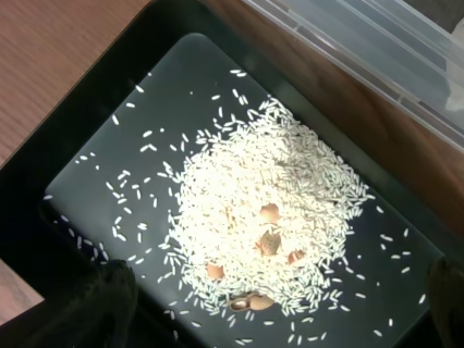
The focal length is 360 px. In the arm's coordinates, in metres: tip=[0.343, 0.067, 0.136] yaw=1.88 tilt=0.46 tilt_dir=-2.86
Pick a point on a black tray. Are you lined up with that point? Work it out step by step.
Black tray: at (26, 196)
Where the gripper would land: (272, 205)
Gap right in the picture ≈ -0.164 m
Gap up in the picture ≈ 0.003 m
Picture right, in the arm's axes = (cos(yaw), sin(yaw)) = (cos(1.88), sin(1.88)) = (-0.304, 0.953)
Picture up, in the arm's axes = (-sin(yaw), cos(yaw)) = (-0.953, -0.304)
Move = gap right × picture right + gap up × picture up = -0.164 × (-0.304, 0.953) + 0.003 × (-0.953, -0.304) = (0.047, -0.157) m
Target = tip + move = (0.343, 0.067) + (0.047, -0.157) = (0.390, -0.090) m
Length of the move = √(0.047² + (-0.157)²) = 0.164 m
Lined up (within 0.02 m)? 0.164 ≥ 0.02, so no
